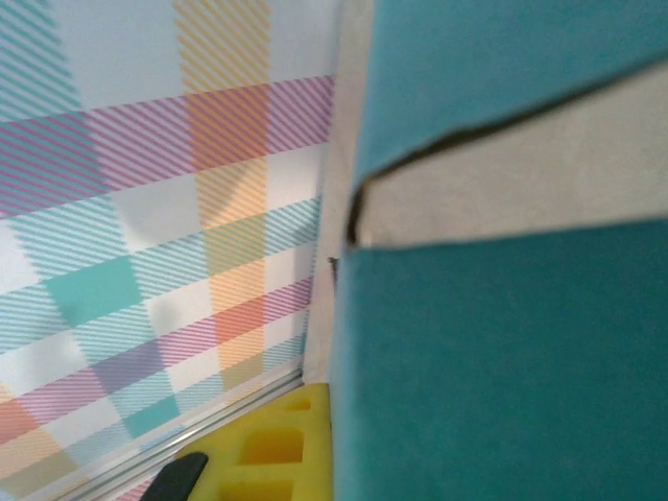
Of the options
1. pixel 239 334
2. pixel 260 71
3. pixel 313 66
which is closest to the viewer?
pixel 260 71

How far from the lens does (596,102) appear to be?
250mm

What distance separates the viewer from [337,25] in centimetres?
42.4

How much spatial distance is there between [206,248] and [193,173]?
0.388 feet

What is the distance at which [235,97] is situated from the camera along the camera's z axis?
16.36 inches

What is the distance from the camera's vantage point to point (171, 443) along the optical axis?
31.58 inches

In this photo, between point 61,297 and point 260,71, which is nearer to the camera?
point 260,71

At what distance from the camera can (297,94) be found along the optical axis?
454 mm

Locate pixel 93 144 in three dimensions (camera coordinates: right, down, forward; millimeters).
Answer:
(-213, -97, 368)

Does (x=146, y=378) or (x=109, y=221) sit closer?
(x=109, y=221)

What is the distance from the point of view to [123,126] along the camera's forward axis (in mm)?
372

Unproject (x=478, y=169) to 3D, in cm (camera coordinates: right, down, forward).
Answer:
(12.4, -6.8, 33.8)

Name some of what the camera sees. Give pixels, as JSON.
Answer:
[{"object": "teal sheet", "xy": [502, 354]}]

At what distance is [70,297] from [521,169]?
479 millimetres

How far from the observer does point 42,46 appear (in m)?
0.302

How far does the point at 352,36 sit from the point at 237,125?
0.149 metres

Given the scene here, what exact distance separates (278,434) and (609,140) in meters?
0.275

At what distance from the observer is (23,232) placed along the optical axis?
1.254ft
